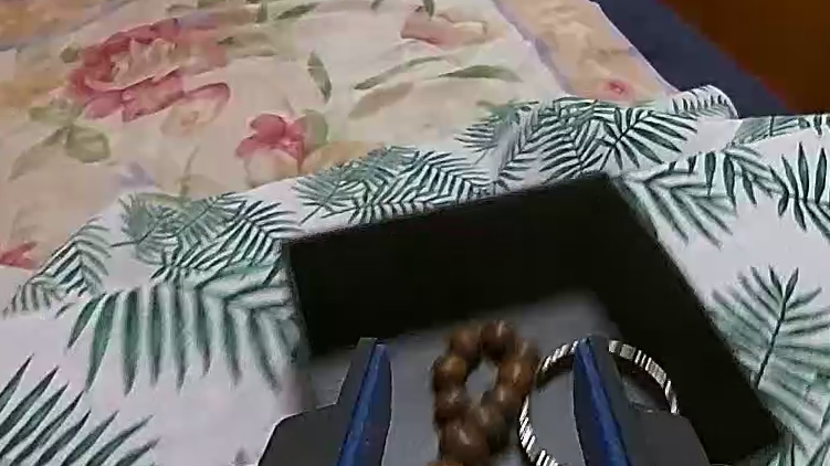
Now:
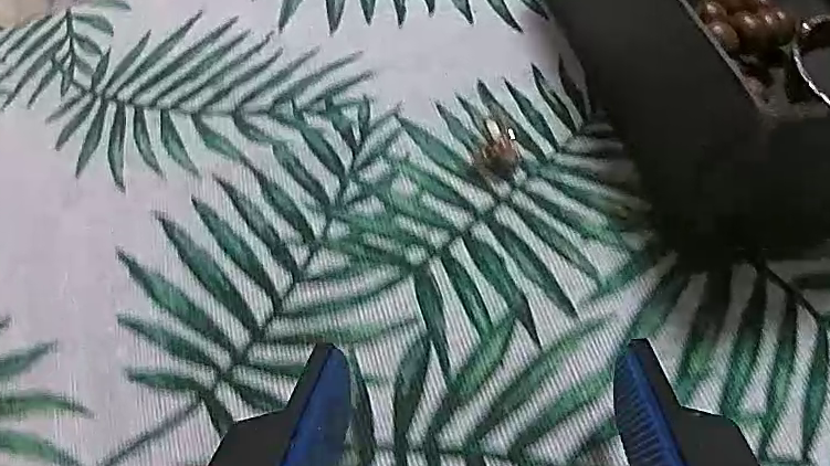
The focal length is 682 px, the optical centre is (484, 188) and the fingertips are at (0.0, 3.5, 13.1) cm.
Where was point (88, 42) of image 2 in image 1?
out of view
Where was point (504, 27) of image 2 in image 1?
[265, 386]
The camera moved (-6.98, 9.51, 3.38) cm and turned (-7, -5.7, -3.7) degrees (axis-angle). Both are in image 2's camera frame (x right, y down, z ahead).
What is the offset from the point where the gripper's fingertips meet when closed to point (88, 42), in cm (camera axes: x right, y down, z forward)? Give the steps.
Match in image 1: out of view, so can't triangulate
Depth by eye ≈ 21.8 cm
Right of the camera ≈ -14.7 cm
Down from the camera ≈ -5.4 cm
From the fingertips = (right, down, depth) - fingertips = (-14.7, -5.4, 21.8) - (0.0, 3.5, 13.1) = (-14.7, -8.9, 8.7) cm
If I closed now, would that point be between the fingertips? no
